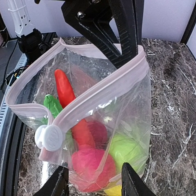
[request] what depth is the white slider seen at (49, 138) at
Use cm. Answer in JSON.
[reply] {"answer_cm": 7.2}
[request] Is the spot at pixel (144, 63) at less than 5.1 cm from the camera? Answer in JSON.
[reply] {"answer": false}
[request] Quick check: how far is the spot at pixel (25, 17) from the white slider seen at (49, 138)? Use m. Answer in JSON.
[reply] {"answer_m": 0.442}
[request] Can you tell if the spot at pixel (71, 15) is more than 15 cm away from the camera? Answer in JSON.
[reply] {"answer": false}
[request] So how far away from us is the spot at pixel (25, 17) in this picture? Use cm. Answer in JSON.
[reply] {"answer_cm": 35.1}
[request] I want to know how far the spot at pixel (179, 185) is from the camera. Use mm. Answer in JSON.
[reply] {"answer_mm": 289}
